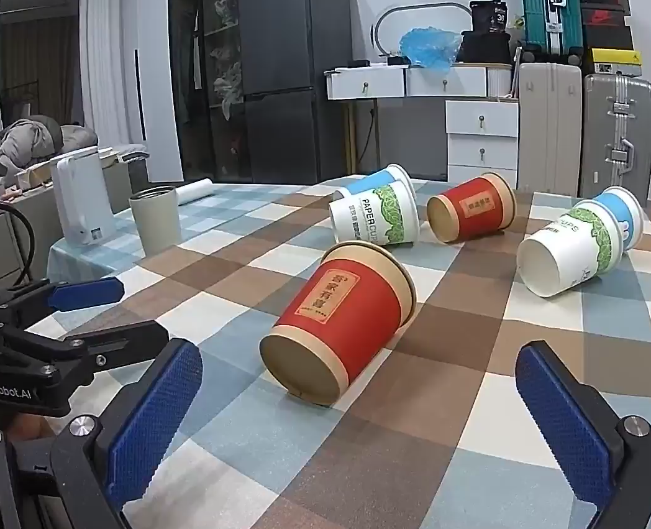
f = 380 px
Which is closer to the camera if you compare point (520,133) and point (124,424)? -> point (124,424)
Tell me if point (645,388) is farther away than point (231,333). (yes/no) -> no
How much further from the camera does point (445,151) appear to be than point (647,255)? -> about 197.7 cm
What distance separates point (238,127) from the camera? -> about 298.0 cm
